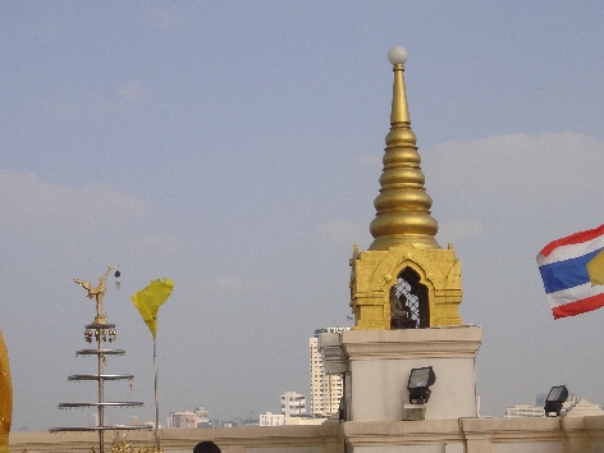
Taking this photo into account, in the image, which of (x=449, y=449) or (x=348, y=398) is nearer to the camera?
(x=449, y=449)

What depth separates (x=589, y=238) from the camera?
18.7 metres

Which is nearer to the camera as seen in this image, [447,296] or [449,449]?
[449,449]

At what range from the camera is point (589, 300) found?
18194 millimetres

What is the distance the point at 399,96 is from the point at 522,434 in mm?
8687

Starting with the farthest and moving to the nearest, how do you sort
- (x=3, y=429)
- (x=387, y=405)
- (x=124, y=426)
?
(x=387, y=405), (x=124, y=426), (x=3, y=429)

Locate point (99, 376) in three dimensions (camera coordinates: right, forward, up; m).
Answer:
(-2.92, 18.12, -2.17)

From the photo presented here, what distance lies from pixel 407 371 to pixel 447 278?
244 cm

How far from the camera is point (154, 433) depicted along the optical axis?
19919 millimetres

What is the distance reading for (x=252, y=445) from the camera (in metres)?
20.3

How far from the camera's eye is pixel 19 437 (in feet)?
66.1

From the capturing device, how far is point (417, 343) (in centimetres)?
2161

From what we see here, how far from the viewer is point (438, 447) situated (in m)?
18.4

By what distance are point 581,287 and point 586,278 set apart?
181mm

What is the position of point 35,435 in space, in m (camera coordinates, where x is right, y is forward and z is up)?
(-4.28, 20.18, -3.36)

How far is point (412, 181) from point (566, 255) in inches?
234

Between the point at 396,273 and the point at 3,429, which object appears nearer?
the point at 3,429

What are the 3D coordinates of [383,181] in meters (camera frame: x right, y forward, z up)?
(1.59, 24.49, 0.89)

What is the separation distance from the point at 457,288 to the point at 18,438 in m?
8.31

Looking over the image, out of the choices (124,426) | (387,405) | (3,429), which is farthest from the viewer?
(387,405)

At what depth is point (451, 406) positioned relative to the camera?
847 inches

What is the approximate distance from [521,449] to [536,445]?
232 mm

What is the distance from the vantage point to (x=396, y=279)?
23.4m
